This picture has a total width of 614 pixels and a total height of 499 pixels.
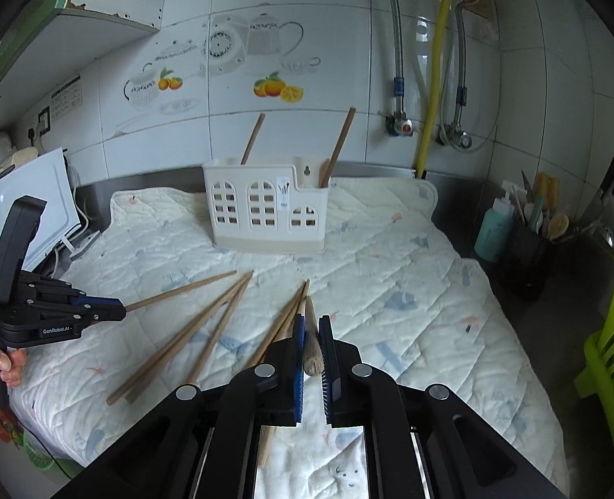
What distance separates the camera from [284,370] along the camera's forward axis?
8.1 cm

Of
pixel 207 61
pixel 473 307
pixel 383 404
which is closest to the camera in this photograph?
pixel 383 404

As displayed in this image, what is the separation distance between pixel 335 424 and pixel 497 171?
25.28 inches

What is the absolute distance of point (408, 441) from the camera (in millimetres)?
45

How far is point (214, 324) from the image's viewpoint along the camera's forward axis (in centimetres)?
27.0

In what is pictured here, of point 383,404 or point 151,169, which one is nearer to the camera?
point 383,404

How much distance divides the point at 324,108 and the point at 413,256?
0.332 metres

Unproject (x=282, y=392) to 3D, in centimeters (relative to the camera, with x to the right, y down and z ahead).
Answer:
(-0.8, 4.6, 7.2)

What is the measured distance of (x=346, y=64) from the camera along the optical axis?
1.302 ft

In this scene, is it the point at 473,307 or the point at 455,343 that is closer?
the point at 455,343

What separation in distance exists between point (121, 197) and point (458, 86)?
2.670 feet

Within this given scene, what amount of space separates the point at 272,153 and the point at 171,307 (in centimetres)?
36.4

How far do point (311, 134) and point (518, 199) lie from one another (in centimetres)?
42.6

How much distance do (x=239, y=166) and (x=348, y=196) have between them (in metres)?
0.246

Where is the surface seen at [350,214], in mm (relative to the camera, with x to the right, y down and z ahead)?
(92, -74, 520)

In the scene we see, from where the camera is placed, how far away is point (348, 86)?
42.1cm

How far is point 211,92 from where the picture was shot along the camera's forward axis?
1.393 ft

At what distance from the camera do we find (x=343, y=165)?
49.0cm

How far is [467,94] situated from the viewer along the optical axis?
39.5 cm

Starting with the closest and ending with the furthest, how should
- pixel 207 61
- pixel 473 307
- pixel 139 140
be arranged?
pixel 473 307, pixel 207 61, pixel 139 140

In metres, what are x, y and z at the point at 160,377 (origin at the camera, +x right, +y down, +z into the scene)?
(-0.151, 0.130, 0.202)

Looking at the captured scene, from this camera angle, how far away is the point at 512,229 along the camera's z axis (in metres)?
0.348

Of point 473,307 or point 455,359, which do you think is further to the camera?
point 473,307
